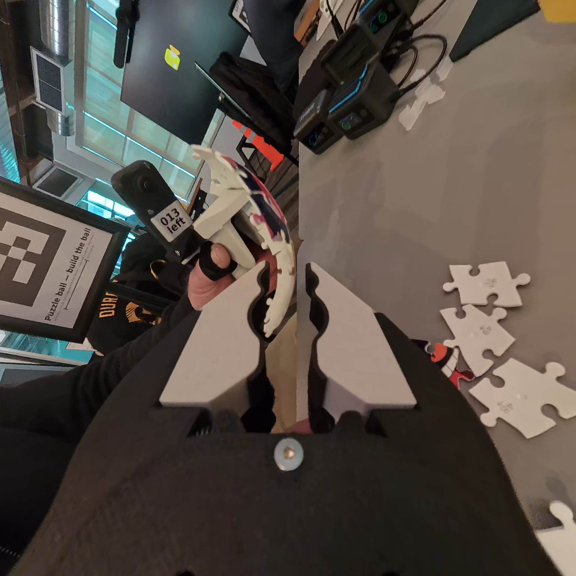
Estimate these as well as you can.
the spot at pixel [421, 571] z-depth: 0.04m.
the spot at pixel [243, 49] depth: 2.77m.
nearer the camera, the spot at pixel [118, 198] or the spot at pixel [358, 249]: The spot at pixel [358, 249].
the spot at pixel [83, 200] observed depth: 4.90m.
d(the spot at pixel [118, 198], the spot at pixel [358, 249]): 5.94m.
